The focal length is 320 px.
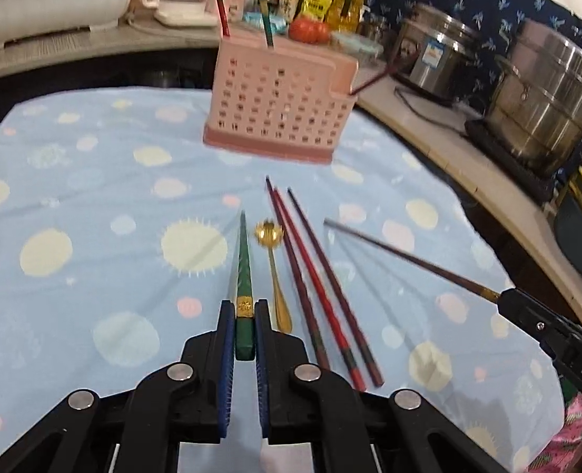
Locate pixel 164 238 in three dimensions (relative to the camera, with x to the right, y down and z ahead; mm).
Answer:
(-114, 2, 278)

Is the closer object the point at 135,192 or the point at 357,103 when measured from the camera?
the point at 135,192

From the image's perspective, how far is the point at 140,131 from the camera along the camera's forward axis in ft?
1.252

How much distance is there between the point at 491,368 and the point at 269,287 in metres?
0.262

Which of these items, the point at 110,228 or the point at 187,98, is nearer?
the point at 110,228

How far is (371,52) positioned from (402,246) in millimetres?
671

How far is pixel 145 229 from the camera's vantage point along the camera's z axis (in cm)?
27.7

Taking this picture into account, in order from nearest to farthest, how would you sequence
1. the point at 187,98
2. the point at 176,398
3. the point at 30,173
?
the point at 176,398 < the point at 30,173 < the point at 187,98

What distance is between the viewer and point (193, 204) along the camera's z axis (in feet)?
1.044

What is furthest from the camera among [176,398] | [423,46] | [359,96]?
[423,46]

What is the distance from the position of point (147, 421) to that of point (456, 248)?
44.1 cm

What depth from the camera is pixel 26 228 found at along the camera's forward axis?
0.227 metres

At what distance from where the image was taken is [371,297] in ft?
1.001

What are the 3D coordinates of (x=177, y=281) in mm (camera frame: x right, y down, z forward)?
(-93, 37, 253)

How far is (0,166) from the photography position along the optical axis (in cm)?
25.7

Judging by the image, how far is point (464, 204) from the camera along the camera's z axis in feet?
1.861

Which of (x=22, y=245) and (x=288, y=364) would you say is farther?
(x=22, y=245)

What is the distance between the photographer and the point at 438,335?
0.296 metres

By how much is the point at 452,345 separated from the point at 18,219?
0.450 metres

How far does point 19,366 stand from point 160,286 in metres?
0.133

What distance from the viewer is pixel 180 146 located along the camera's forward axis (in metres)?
0.381

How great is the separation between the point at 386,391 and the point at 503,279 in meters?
0.291

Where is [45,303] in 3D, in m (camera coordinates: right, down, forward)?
(-0.187, 0.055, 0.194)
